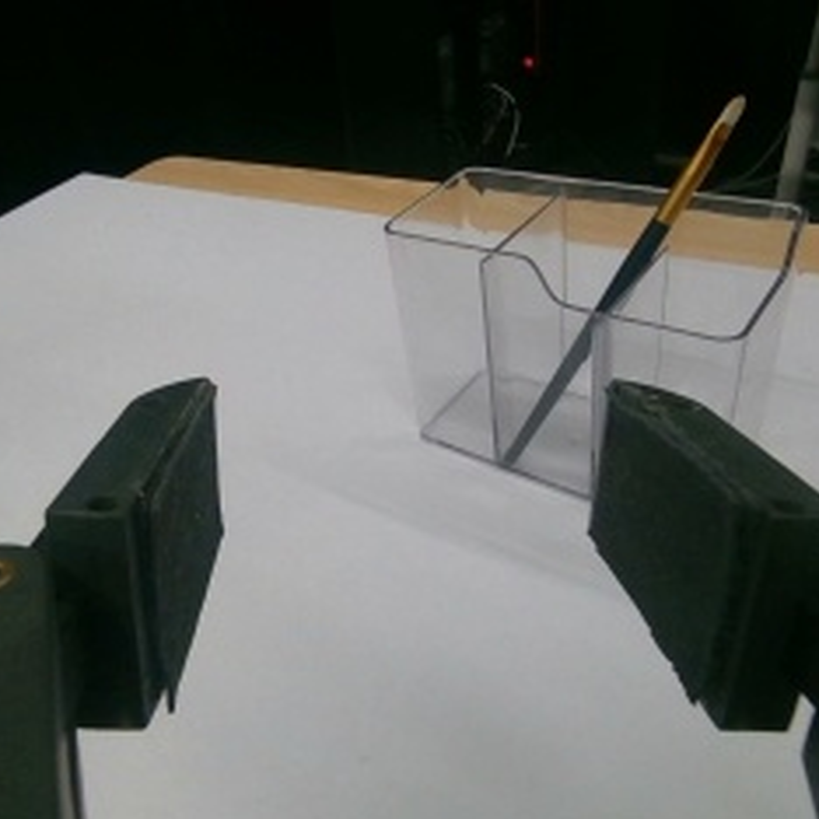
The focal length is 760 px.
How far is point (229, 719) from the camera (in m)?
0.250
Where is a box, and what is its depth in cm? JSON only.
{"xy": [505, 243], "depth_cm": 26.5}
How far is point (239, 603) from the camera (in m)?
0.285
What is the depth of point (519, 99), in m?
1.970
